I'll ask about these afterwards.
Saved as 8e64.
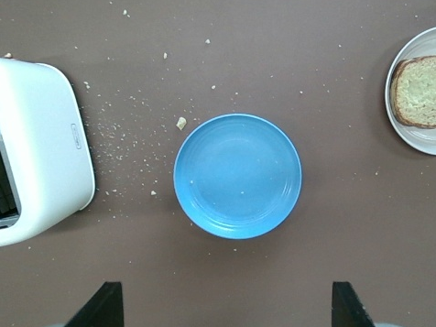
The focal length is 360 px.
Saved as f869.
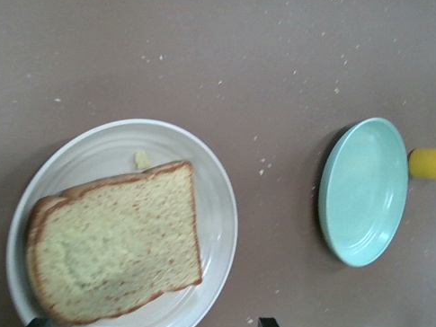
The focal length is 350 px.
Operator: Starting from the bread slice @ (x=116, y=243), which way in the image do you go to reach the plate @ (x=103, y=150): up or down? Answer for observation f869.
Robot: up
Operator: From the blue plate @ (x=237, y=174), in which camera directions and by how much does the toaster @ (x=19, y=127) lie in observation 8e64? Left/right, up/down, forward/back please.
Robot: left 23.9 cm, up 6.2 cm, back 16.9 cm
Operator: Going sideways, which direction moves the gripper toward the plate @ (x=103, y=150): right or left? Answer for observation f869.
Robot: left
